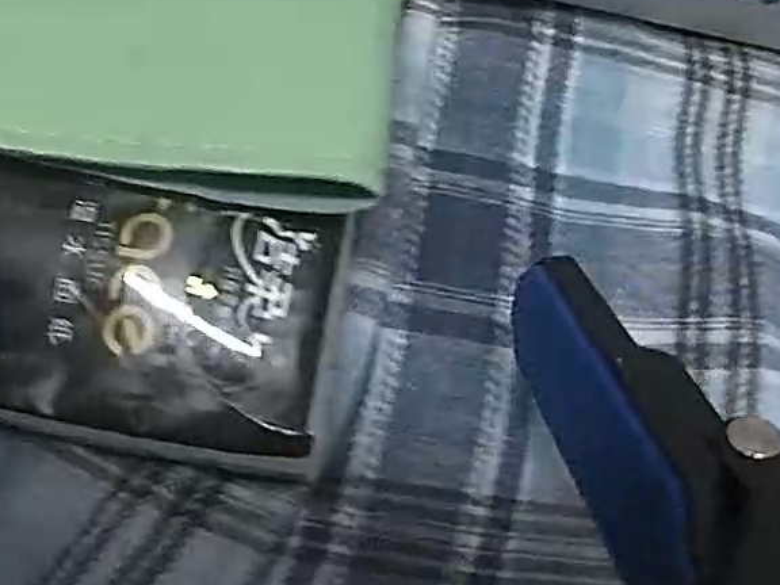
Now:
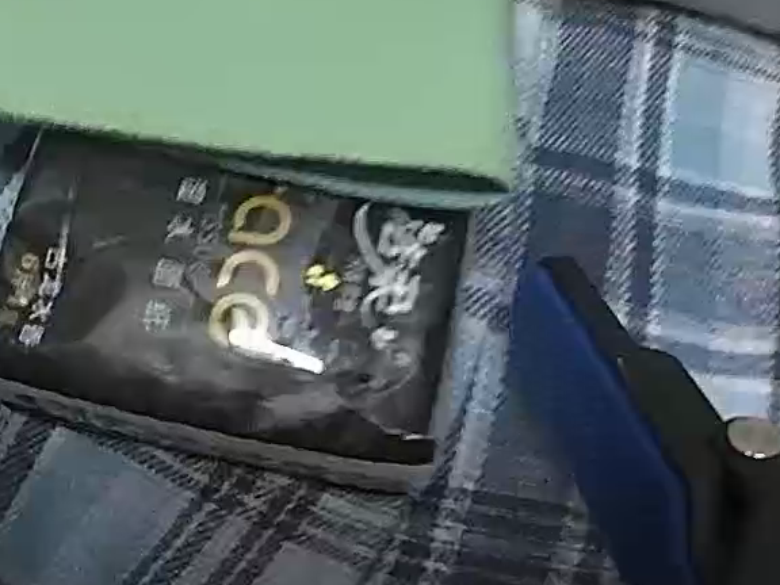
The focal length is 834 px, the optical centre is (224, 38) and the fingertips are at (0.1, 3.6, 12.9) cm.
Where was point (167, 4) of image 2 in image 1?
[68, 33]
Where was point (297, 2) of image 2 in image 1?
[188, 25]
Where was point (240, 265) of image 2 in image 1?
[127, 279]
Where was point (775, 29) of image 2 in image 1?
[678, 24]
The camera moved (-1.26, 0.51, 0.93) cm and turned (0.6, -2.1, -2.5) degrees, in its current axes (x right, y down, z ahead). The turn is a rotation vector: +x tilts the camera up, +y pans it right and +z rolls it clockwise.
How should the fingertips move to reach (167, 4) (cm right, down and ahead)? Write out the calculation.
In image 1: (68, 33)
Lens distortion: small
Without the rotation = (68, 33) rotated by (-0.6, 2.1, 2.5) degrees = (100, 36)
Shift in x = 100 - 167 = -67 px
Pixels from centre = 100 - 224 = -124 px
Depth = (focal length * move right - pixels from centre * move ahead) / shift = (834 * (-1.26) - (-124) * 0.93) / (-67) = (-1050.84 - (-115.32)) / (-67) = -935.52 / (-67) = 14.0 cm
Right of the camera = (x - centre x) * depth / focal length = (167 - 224) * 14.0 / 834 = -1.0 cm
Down from the camera = (y - centre y) * depth / focal length = (4 - 38) * 14.0 / 834 = -0.6 cm
From the fingertips = (right, down, depth) - fingertips = (-1.0, -0.6, 14.0) - (0.1, 3.6, 12.9) = (-1.1, -4.2, 1.1) cm
Is that point where the fingertips would close? no
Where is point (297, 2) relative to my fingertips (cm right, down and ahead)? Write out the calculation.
In image 1: (188, 25)
Lens distortion: small
Without the rotation = (188, 25) rotated by (-0.6, 2.1, 2.5) degrees = (219, 33)
Shift in x = 219 - 297 = -78 px
Pixels from centre = 219 - 224 = -5 px
Depth = (focal length * move right - pixels from centre * move ahead) / shift = (834 * (-1.26) - (-5) * 0.93) / (-78) = (-1050.84 - (-4.65)) / (-78) = -1046.19 / (-78) = 13.4 cm
Right of the camera = (x - centre x) * depth / focal length = (297 - 224) * 13.4 / 834 = 1.2 cm
Down from the camera = (y - centre y) * depth / focal length = (2 - 38) * 13.4 / 834 = -0.6 cm
From the fingertips = (right, down, depth) - fingertips = (1.2, -0.6, 13.4) - (0.1, 3.6, 12.9) = (1.1, -4.2, 0.5) cm
Is that point where the fingertips would close? no
